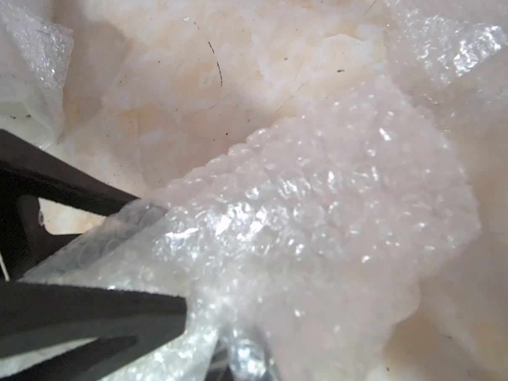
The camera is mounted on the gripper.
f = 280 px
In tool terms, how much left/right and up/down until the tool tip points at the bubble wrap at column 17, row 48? 20.9 cm left / 8.1 cm up
